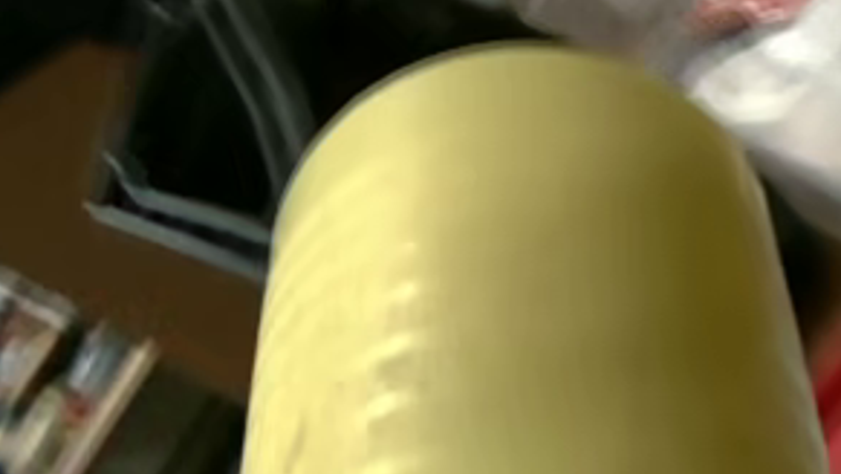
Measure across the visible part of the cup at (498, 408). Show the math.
Real span ≈ 5.8 cm
Edges: (249, 408), (813, 408)
Span in pixels = 813 − 249 = 564 px
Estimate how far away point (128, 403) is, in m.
2.20
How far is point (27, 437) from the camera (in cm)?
222.9
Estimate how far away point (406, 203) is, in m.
0.10
